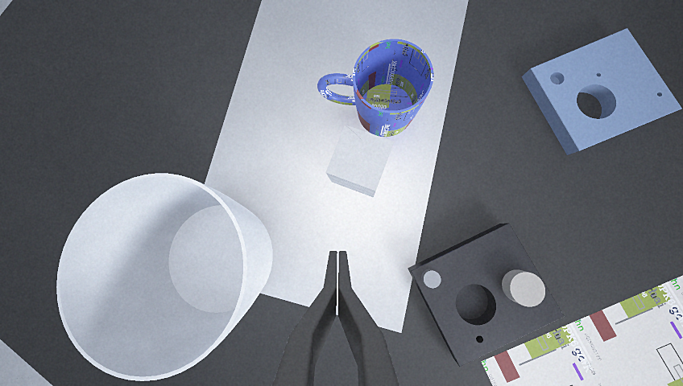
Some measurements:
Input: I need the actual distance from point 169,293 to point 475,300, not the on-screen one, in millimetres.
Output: approximately 336 millimeters
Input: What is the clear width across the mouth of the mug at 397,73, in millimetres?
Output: approximately 70 millimeters
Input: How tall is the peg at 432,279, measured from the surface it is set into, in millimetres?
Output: approximately 9 millimeters
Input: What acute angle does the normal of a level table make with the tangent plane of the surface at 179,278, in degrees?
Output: approximately 90 deg
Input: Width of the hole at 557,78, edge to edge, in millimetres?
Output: approximately 15 millimeters
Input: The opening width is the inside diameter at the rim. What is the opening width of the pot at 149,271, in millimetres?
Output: approximately 151 millimeters
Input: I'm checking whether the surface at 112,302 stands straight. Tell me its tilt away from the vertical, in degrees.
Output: approximately 8 deg
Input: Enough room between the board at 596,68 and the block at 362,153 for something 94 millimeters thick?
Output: yes
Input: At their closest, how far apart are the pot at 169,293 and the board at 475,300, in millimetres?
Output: approximately 147 millimeters
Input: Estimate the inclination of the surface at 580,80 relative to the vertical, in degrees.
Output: approximately 90 deg
